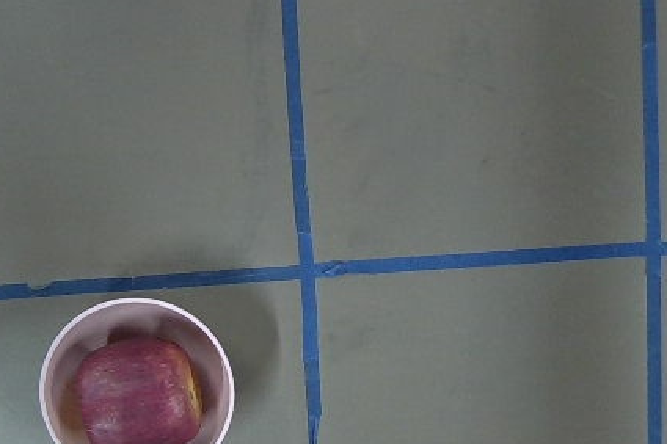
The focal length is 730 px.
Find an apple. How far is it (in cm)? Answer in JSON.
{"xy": [137, 389], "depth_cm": 44.1}
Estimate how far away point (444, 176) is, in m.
0.490
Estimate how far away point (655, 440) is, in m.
0.509
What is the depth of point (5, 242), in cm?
49.4
